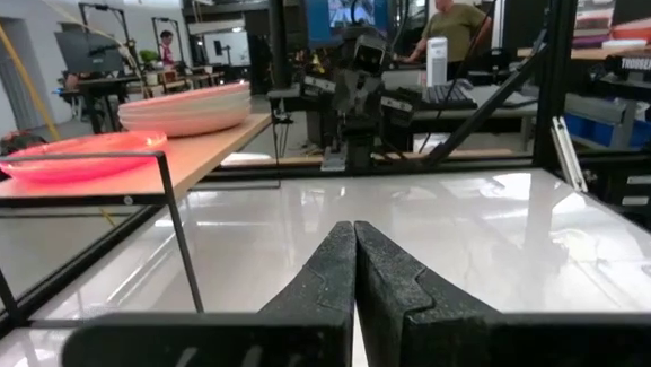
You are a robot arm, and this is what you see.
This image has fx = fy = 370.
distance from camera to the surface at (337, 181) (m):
0.726
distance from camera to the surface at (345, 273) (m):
0.074
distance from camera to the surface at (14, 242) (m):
2.443
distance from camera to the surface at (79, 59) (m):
3.203
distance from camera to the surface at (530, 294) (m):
0.366
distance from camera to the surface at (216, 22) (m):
4.007
